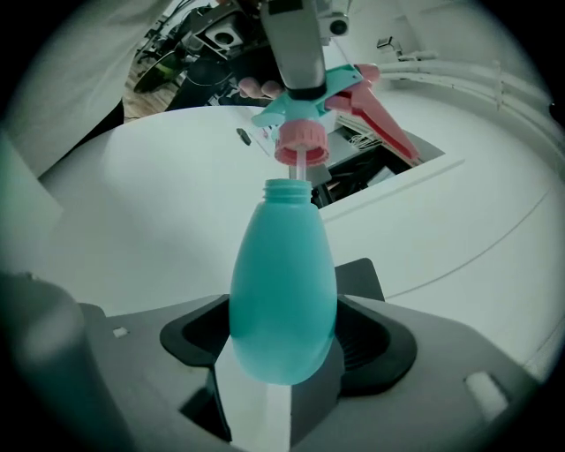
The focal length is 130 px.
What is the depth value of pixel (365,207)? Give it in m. Approx. 0.700 m.
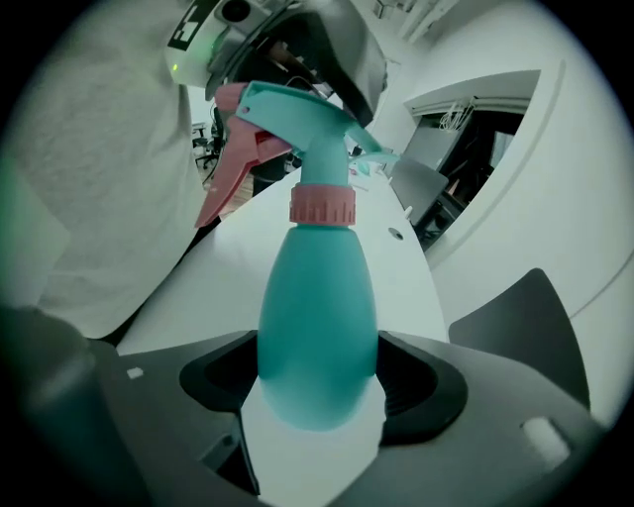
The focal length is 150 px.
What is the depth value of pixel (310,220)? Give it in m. Approx. 0.077 m.
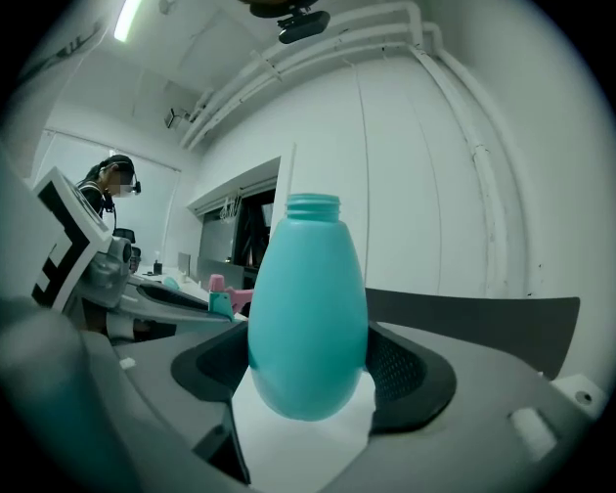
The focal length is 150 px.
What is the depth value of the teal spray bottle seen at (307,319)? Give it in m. Approx. 0.057 m.
